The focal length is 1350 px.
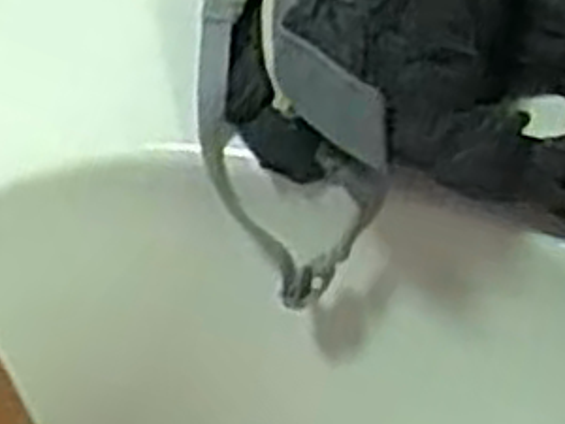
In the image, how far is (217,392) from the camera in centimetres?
49.9

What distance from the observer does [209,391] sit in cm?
50.0

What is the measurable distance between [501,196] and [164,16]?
0.478ft

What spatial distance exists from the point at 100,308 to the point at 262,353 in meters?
0.06

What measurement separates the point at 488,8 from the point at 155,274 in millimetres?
163

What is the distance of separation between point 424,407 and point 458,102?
0.13m

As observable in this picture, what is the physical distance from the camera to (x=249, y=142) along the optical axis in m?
0.47

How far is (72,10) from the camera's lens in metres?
0.49

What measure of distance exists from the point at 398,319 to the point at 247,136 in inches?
3.30

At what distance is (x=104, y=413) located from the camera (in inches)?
19.85

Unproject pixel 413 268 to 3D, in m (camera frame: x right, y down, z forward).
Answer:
(0.045, 0.020, 0.470)

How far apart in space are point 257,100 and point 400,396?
4.71 inches

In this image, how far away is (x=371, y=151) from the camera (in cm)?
39.3

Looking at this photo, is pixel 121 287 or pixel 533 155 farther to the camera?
pixel 121 287

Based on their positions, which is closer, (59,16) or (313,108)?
(313,108)

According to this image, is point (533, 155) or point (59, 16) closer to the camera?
point (533, 155)

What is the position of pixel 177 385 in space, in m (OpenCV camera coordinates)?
(-0.038, 0.063, 0.501)

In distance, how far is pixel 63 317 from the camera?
0.50 meters

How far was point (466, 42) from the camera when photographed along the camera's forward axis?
16.04 inches

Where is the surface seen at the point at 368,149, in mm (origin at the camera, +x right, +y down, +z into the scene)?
(25, -18, 393)

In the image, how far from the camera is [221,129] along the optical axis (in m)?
0.46
